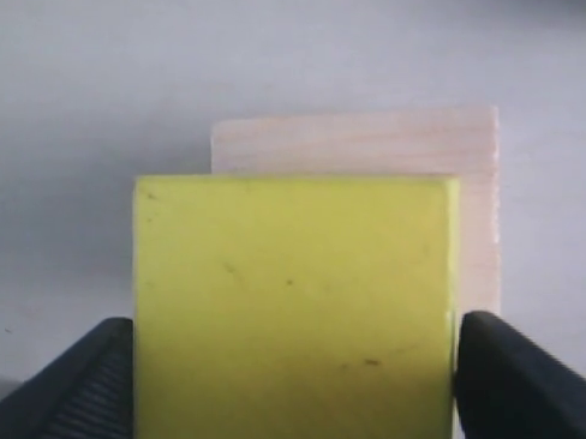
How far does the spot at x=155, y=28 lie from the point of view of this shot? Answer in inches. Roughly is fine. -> 10in.
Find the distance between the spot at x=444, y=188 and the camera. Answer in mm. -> 99mm.
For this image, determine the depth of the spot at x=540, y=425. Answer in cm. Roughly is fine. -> 8cm.
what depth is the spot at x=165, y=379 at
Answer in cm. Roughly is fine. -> 11cm.
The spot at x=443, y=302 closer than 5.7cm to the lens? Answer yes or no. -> No.
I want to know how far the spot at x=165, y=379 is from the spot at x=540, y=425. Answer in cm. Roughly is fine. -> 6cm.
